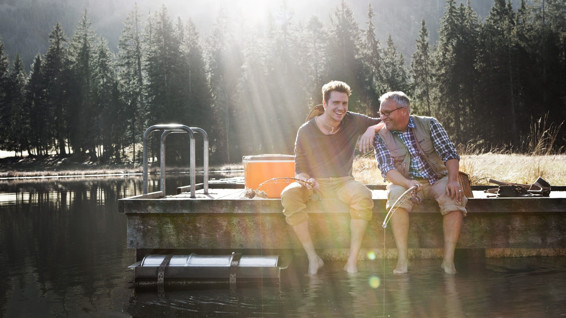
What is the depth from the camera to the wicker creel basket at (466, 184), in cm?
474.2
